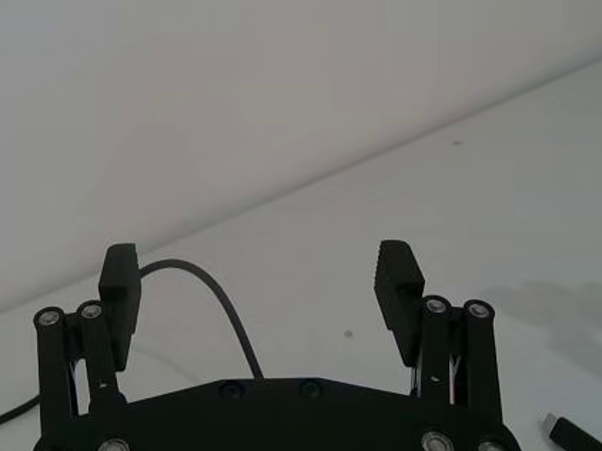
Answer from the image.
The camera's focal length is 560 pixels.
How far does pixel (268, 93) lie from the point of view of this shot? 48.4 cm
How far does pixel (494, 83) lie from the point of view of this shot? 70.0 cm
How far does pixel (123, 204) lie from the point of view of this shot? 43.3 cm
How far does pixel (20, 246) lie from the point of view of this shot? 39.3 cm
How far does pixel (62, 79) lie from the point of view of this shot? 36.5 cm
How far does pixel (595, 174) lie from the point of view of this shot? 55.1 cm
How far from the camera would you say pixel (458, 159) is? 59.8 cm
